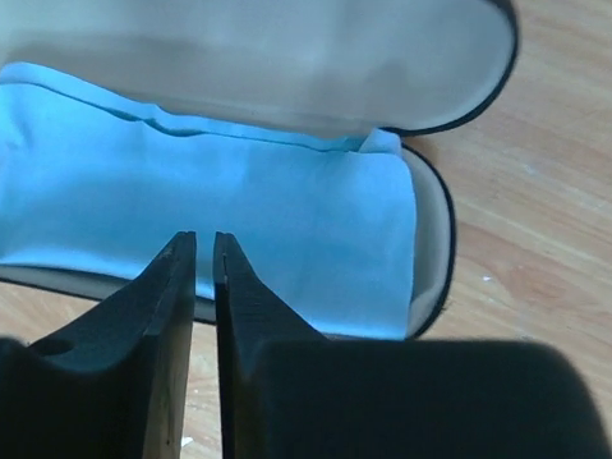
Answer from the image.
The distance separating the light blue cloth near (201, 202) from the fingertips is 0.025 m.
